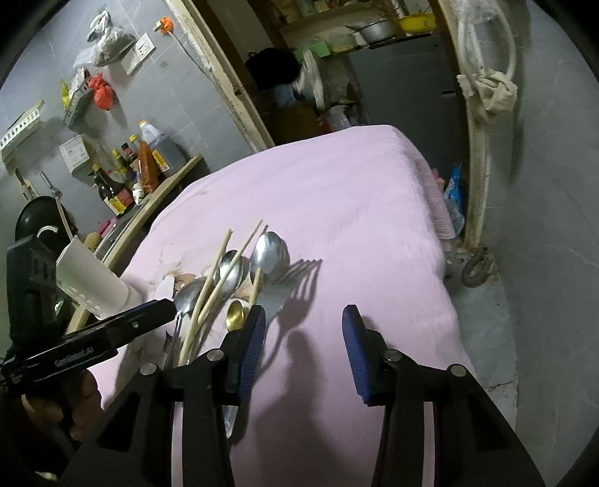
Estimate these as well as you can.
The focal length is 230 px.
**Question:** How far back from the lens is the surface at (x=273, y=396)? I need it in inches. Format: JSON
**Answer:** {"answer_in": 4.5}

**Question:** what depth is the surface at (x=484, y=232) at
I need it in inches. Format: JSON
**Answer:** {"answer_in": 28.5}

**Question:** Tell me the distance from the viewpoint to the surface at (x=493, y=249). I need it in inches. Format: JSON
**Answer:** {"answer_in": 29.1}

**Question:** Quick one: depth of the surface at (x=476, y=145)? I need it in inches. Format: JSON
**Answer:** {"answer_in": 20.3}

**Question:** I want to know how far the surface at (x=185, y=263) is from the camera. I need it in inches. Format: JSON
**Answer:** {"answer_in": 9.8}

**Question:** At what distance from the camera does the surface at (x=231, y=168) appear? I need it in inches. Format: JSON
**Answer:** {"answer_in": 15.1}

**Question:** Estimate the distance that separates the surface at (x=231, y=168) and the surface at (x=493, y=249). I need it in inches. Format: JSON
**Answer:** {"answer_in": 40.6}

